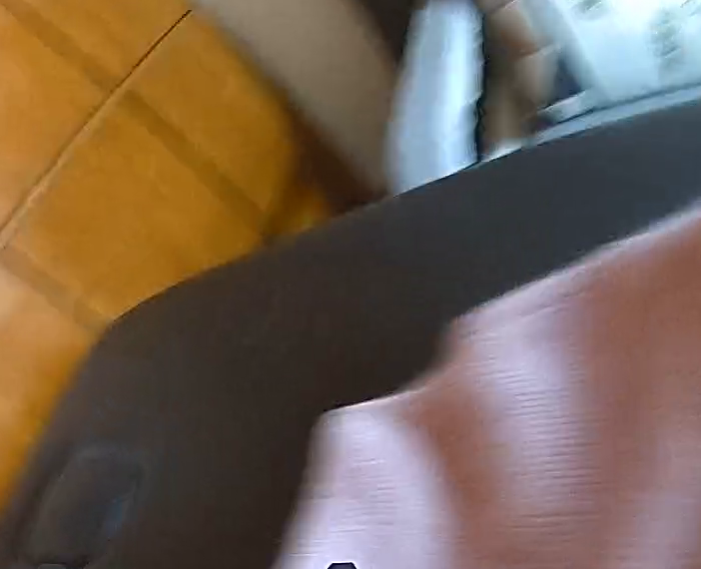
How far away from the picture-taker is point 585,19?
671 mm

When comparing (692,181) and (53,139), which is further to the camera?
(53,139)

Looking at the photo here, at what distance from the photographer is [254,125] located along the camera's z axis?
1.128 m

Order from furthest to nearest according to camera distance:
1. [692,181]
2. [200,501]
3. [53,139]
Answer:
[53,139], [200,501], [692,181]

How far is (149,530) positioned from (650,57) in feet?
2.406

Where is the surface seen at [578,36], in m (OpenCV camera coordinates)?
(0.289, -0.308, 0.681)

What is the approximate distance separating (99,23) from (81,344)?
0.543 m

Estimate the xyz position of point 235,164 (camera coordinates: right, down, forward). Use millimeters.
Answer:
(-192, -214, 1069)

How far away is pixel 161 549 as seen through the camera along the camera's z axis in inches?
13.07

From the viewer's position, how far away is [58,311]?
758 millimetres

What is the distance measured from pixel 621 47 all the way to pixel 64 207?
0.758 meters

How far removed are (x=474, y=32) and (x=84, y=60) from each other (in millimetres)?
582

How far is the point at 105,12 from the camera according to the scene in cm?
92.1

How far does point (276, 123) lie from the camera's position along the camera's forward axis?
1177 mm

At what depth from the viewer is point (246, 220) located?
1.060 metres

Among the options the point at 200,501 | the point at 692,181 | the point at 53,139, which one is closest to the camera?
the point at 692,181

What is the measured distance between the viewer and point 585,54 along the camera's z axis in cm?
68.6

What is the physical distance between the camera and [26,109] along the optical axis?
778 millimetres

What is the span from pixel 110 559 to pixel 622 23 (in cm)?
76.5

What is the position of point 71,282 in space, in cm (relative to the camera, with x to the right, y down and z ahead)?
(-37.2, -1.3, 78.0)

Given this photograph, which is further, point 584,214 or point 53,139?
point 53,139

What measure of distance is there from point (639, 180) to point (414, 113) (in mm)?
304

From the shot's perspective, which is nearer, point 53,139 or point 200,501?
point 200,501
